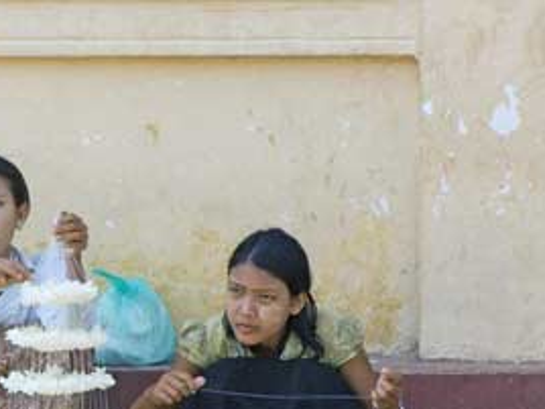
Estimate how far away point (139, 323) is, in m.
11.449
